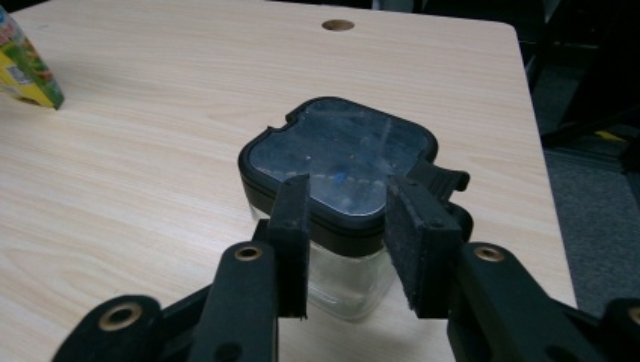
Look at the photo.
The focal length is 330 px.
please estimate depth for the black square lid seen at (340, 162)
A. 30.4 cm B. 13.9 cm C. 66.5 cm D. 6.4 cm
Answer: B. 13.9 cm
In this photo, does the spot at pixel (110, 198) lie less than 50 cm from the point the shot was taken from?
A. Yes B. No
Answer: A. Yes
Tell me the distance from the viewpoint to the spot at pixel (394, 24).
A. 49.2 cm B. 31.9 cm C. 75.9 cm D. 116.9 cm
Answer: A. 49.2 cm
